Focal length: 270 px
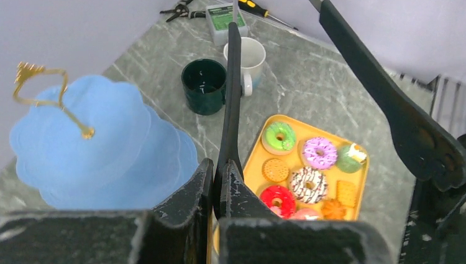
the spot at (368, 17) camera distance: 64.4 cm.
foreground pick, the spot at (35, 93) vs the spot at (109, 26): The spot at (35, 93).
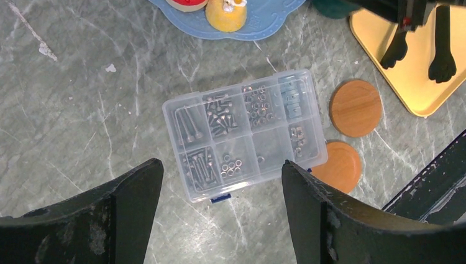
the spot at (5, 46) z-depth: 32.4 cm.
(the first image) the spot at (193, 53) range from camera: 66.3 cm.
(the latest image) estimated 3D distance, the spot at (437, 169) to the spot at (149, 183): 52.7 cm.
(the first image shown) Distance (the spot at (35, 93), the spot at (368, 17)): 74.2 cm.
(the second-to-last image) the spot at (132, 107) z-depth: 33.1 cm.
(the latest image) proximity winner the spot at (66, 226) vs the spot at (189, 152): The spot at (66, 226).
